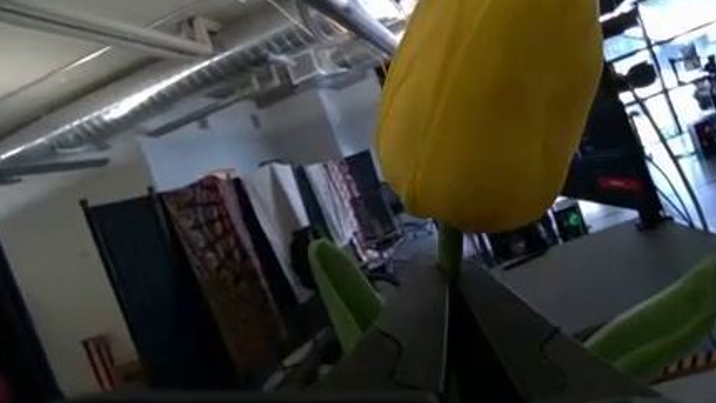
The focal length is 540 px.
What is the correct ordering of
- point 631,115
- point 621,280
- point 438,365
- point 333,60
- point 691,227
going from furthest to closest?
point 333,60 → point 691,227 → point 621,280 → point 631,115 → point 438,365

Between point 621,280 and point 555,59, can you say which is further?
point 621,280

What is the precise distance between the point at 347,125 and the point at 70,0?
2724 mm

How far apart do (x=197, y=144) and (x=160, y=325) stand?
2550mm

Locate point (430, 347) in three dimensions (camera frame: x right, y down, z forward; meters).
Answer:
(0.009, 0.019, 0.070)

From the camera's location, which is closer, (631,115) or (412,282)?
(412,282)

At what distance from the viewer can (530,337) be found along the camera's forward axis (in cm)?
7.2

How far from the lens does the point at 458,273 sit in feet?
0.322

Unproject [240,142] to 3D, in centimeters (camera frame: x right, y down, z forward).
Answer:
(-115.5, -58.9, 553.5)

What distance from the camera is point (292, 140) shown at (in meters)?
5.541

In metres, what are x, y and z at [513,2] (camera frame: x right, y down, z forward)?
(0.023, -0.030, 0.079)

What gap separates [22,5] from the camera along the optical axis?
3074mm

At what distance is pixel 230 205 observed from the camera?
422.2 centimetres

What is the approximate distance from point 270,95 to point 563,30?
18.519 ft

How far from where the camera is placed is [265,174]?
190.65 inches

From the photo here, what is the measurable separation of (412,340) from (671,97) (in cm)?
538.3

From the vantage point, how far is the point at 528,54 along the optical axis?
0.264 ft

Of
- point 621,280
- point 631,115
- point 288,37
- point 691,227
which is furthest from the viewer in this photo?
point 288,37

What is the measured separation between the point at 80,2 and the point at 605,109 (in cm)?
356.1

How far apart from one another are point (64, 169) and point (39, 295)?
1221mm

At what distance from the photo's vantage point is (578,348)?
0.069 meters

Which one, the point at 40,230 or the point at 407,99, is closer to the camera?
the point at 407,99

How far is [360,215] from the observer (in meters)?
5.509
